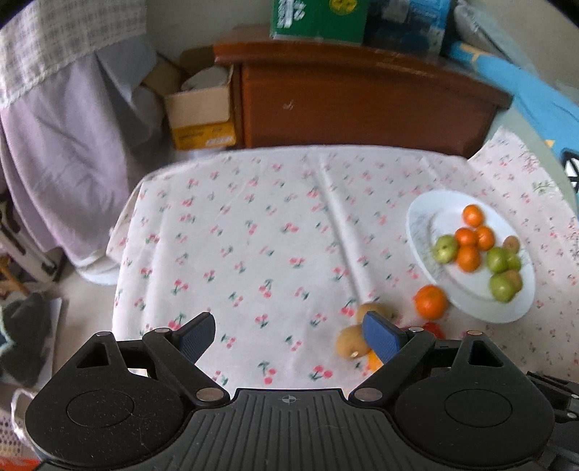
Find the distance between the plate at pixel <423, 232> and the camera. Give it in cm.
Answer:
28.5
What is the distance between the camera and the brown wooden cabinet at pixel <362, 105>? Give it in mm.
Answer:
341
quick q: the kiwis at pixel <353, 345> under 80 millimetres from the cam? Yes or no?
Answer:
No
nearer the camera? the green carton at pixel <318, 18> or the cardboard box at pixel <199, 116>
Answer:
green carton
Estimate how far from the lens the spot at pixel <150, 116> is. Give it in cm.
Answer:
40.6
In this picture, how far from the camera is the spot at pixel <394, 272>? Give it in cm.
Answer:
26.0
